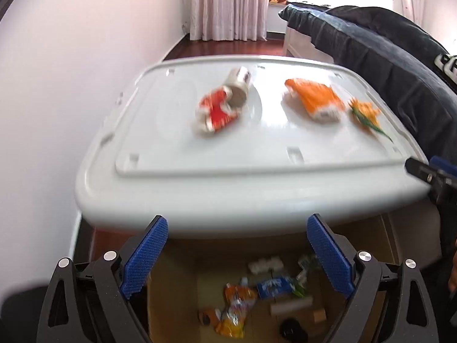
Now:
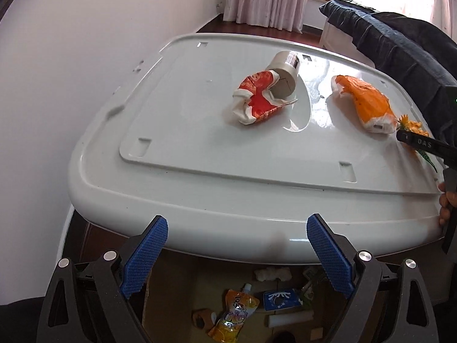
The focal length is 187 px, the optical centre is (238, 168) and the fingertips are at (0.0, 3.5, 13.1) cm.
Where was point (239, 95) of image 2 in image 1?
[200, 112]
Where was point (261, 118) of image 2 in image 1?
[219, 127]
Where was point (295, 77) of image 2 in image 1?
[245, 89]
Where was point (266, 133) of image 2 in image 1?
[226, 137]
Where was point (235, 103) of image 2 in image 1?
[198, 118]
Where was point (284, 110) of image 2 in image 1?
[240, 117]
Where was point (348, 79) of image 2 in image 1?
[294, 81]
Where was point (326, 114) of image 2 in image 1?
[278, 113]
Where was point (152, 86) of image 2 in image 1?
[133, 113]
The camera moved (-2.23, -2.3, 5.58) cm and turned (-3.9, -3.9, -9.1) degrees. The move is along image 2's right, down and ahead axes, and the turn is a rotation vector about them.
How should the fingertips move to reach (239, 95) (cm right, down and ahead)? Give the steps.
Same point in image 1: (200, 112)
Lens distortion: too large to triangulate
Depth by eye ≈ 19.0 cm
Right of the camera ≈ 0.1 cm
Down from the camera ≈ -7.8 cm
Offset = (right, down, depth) - fingertips = (0.1, -7.8, 19.0) - (0.0, 3.5, 13.1) = (0.1, -11.3, 5.9) cm
Is that point where the fingertips would close? no
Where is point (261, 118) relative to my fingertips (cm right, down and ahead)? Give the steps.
Same point in image 1: (219, 127)
Lens distortion: small
Without the rotation = (219, 127) rotated by (3.9, 3.9, 9.1) degrees = (239, 112)
Shift in x = 239 - 261 = -22 px
Pixels from centre = 239 - 238 = 1 px
Depth = (focal length × move right - pixels from centre × move ahead) / shift = (187 × (-2.23) - 1 × 5.58) / (-22) = (-417.01 - 5.58) / (-22) = -422.59 / (-22) = 19.2 cm
Right of the camera = (x - centre x) × depth / focal length = (261 - 238) × 19.2 / 187 = 2.4 cm
Down from the camera = (y - centre y) × depth / focal length = (118 - 168) × 19.2 / 187 = -5.1 cm
Offset = (right, down, depth) - fingertips = (2.4, -5.1, 19.2) - (0.0, 3.5, 13.1) = (2.4, -8.6, 6.1) cm
Is that point where the fingertips would close? no
